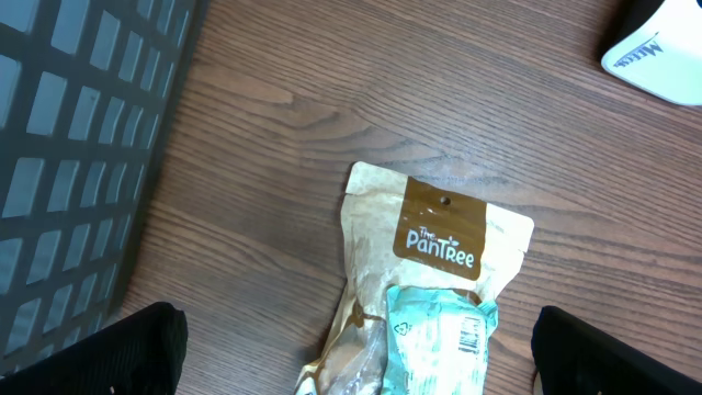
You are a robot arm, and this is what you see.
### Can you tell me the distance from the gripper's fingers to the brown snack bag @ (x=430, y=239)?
173 millimetres.

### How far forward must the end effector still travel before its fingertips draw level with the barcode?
100 millimetres.

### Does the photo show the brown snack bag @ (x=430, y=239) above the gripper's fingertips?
Yes.

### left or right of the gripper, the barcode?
Right.

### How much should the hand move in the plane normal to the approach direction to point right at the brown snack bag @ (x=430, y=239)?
Right: 57 millimetres and down: 68 millimetres.

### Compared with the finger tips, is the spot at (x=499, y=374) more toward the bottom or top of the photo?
Bottom.

